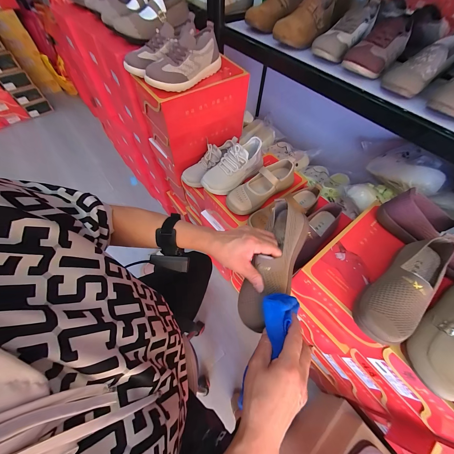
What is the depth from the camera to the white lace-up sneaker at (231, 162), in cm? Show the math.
Edges: (202, 186), (262, 142)
Real size across the line of sight ≈ 23.1 cm
Size in pixels = √((262 - 202)² + (186 - 142)²) = 74 px
Focal length ≈ 200 px
Distance from the camera = focal length · real size / size in pixels = 200 · 23.1 / 74 = 62.4 cm
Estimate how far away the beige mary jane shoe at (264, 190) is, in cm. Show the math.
Edges: (229, 209), (294, 163)
Real size across the line of sight ≈ 24.1 cm
Size in pixels = √((294 - 229)² + (209 - 163)²) = 80 px
Distance from the camera = focal length · real size / size in pixels = 200 · 24.1 / 80 = 60.2 cm
